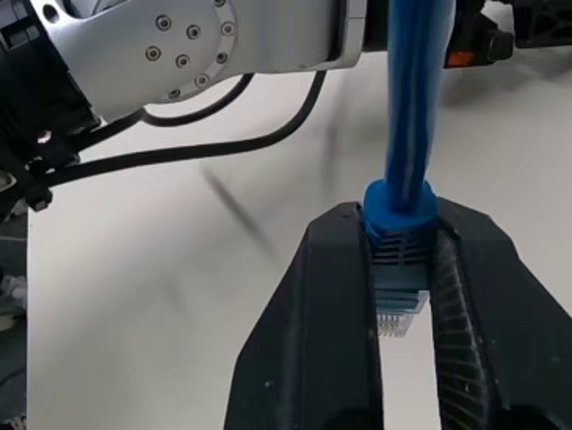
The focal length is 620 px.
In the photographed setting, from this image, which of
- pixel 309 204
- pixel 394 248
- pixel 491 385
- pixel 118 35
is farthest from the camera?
pixel 309 204

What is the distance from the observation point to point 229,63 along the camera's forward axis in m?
0.246

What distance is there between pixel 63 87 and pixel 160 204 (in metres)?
0.124

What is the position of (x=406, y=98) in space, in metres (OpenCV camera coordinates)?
(0.014, -0.013, 0.069)

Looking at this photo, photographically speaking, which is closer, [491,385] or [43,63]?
[491,385]

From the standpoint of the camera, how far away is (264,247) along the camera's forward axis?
285 millimetres

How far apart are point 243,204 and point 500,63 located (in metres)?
0.146

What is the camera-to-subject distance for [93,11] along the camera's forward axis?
8.48 inches

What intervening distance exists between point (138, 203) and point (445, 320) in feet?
0.964

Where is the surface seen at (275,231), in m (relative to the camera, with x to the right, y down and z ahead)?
(-0.005, 0.007, 0.288)

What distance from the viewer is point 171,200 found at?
340 mm

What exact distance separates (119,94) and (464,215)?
6.99 inches

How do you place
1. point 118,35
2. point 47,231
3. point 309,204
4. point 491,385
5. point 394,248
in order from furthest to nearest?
point 47,231 > point 309,204 > point 118,35 > point 394,248 > point 491,385

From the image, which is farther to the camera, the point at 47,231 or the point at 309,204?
the point at 47,231

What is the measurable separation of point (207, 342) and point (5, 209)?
3.75 inches

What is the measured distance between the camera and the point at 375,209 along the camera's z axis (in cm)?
8.9

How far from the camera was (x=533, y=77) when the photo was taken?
278 millimetres

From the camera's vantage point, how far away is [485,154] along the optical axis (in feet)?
0.850

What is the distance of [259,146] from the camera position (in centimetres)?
33.5

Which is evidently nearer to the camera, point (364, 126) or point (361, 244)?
point (361, 244)

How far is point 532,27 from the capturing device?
0.837ft

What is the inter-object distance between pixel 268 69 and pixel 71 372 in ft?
0.520

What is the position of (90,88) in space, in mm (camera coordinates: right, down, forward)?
(-71, -46, 227)
